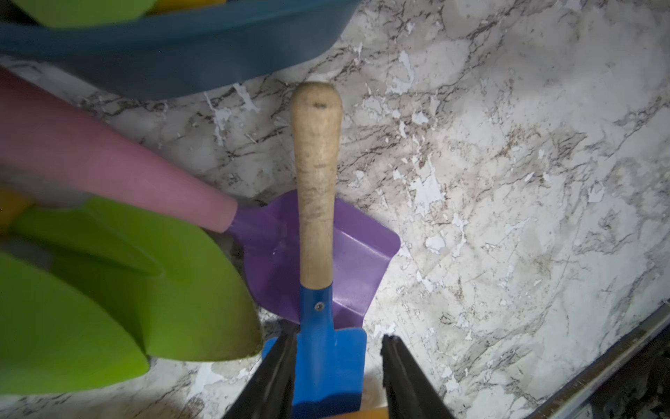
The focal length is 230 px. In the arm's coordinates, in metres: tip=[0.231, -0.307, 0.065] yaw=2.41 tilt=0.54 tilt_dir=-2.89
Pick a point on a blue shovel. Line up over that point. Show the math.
Blue shovel: at (331, 351)
Going straight down, the gripper lands at: (318, 312)
Offset right in the picture ~ 0.010 m
Offset up in the picture ~ -0.026 m
Picture right, in the arm's axes = (cos(yaw), sin(yaw)) = (cos(2.41), sin(2.41)) = (-0.744, 0.668)
Picture up, in the arm's axes = (-sin(yaw), cos(yaw)) = (-0.668, -0.744)
Move = offset right * picture right + offset up * picture up = 0.010 * (-0.744, 0.668) + (-0.026) * (-0.668, -0.744) = (0.010, 0.026) m
New position = tip + move = (0.231, -0.307) + (0.010, 0.026) = (0.241, -0.281) m
Distance to move = sqrt(0.010**2 + 0.026**2) = 0.028 m
Lined up before moving (within 0.02 m)? 0.028 >= 0.02, so no
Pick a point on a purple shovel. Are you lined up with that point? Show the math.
Purple shovel: at (68, 149)
Going straight down, the gripper lands at: (318, 312)
Offset right in the picture ~ -0.084 m
Offset up in the picture ~ 0.070 m
Picture right, in the arm's axes = (cos(yaw), sin(yaw)) = (cos(2.41), sin(2.41)) = (-0.744, 0.668)
Picture up, in the arm's axes = (-sin(yaw), cos(yaw)) = (-0.668, -0.744)
Move = offset right * picture right + offset up * picture up = -0.084 * (-0.744, 0.668) + 0.070 * (-0.668, -0.744) = (0.016, -0.108) m
New position = tip + move = (0.231, -0.307) + (0.016, -0.108) = (0.247, -0.415) m
Distance to move = sqrt(0.016**2 + (-0.108)**2) = 0.109 m
Lined up (within 0.02 m)? 0.109 >= 0.02, so no
